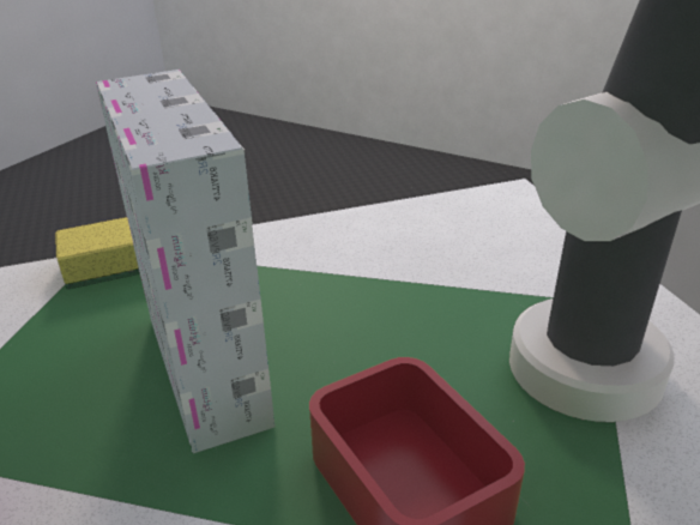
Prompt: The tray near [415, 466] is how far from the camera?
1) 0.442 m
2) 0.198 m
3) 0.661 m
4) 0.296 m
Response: 1

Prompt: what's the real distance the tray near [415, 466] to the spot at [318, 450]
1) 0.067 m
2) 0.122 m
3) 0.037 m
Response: 1

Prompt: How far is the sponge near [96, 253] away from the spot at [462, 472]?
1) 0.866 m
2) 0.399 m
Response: 2

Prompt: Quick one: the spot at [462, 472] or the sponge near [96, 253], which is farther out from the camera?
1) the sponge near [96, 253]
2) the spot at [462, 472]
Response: 1

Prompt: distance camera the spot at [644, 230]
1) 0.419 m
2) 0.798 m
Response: 1

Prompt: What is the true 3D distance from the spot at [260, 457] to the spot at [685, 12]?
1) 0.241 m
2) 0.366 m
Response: 2

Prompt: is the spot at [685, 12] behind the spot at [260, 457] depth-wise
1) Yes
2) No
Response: 2

